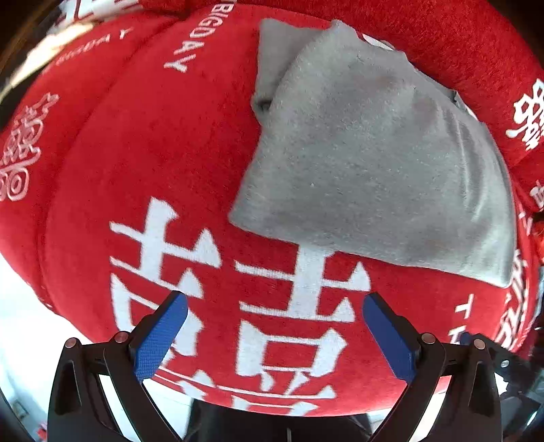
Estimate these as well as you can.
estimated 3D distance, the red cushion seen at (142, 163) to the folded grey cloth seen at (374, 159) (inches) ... 7
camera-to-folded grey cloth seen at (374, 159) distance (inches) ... 6
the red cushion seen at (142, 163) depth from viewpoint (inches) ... 5
